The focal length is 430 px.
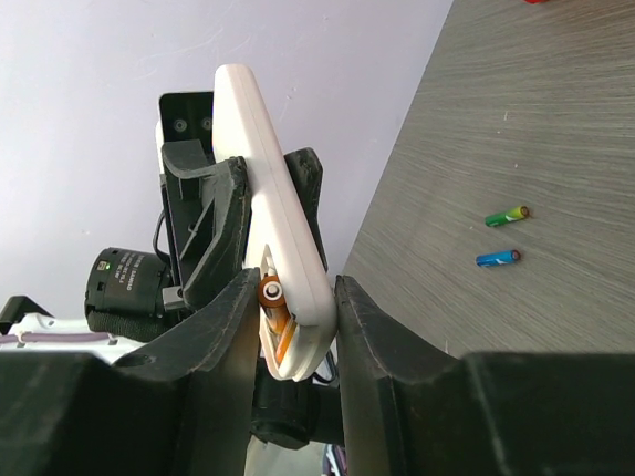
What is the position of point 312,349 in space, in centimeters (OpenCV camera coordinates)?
(-0.2, 3.5, 13.7)

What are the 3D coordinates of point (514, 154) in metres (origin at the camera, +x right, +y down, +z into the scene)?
(0.185, -0.078, 0.407)

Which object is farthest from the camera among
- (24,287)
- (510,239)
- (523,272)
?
(24,287)

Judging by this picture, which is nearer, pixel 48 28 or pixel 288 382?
pixel 288 382

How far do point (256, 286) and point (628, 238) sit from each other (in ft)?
0.875

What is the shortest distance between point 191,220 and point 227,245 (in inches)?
2.97

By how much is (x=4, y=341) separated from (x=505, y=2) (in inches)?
24.61

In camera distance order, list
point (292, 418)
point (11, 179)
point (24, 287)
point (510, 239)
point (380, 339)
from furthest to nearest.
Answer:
1. point (24, 287)
2. point (11, 179)
3. point (292, 418)
4. point (510, 239)
5. point (380, 339)

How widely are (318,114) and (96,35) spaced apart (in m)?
0.339

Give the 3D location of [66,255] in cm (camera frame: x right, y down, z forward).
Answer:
(-40.6, 2.8, 68.6)

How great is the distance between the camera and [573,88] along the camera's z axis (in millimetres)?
362

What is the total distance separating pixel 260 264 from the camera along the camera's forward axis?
15.3 centimetres

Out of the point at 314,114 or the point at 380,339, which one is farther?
the point at 314,114

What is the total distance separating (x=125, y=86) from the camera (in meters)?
0.623

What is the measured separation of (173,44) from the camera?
2.028 feet

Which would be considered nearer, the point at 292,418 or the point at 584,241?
the point at 584,241

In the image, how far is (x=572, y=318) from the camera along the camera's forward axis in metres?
0.302

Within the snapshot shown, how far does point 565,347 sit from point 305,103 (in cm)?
51.2

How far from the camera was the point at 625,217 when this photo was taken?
0.286m

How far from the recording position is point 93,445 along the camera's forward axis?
1.39 inches

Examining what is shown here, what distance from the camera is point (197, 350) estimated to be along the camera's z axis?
80mm

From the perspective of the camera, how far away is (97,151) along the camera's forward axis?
644 mm

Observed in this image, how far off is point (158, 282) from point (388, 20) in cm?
56.6
